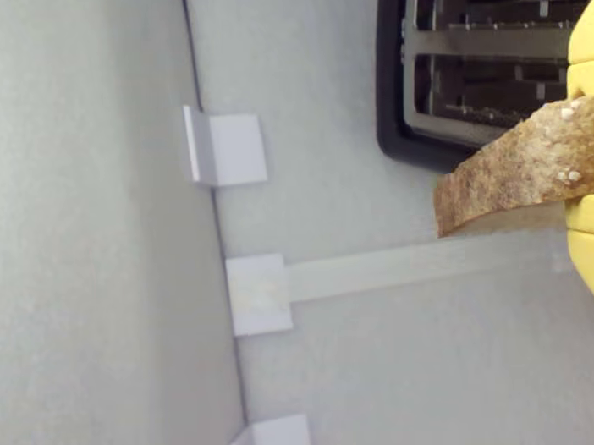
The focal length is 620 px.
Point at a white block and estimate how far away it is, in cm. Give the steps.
Location: (257, 277)
Opposite edges: (254, 256), (263, 333)
Apparent span = sqrt((263 - 254)^2 + (333 - 256)^2) = 78 px
True span ≈ 7.7 cm
Depth = focal length * true span / apparent span = 620 * 7.7 / 78 = 61.2 cm
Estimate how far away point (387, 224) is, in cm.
71.2
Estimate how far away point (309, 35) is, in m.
0.741
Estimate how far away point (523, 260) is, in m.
0.757
